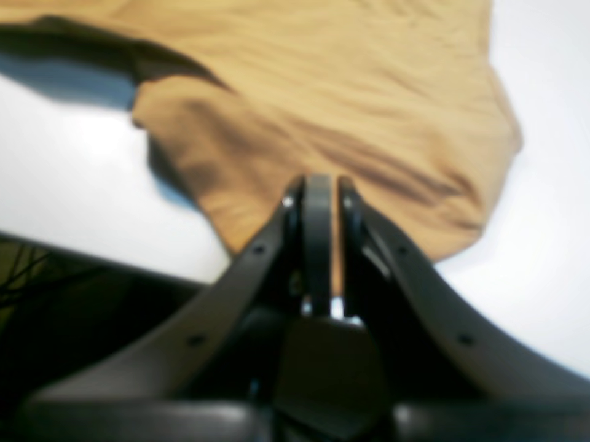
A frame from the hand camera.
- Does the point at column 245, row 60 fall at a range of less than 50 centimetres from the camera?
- yes
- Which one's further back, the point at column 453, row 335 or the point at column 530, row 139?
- the point at column 530, row 139
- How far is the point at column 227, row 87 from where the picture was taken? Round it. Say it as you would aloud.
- seventeen centimetres
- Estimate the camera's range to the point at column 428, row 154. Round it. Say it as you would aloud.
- nineteen centimetres
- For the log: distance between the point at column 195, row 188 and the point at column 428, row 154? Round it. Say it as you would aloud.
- thirteen centimetres
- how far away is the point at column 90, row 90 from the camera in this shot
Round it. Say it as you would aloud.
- eighteen centimetres
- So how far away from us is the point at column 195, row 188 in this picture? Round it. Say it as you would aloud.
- sixteen centimetres
